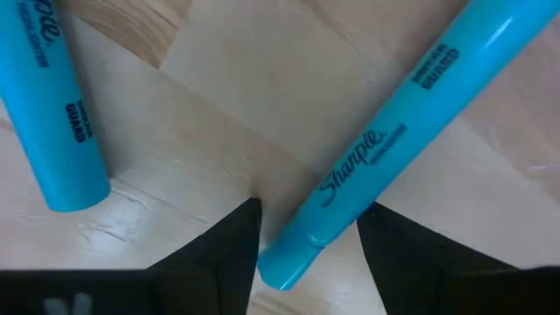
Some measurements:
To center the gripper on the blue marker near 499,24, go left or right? right
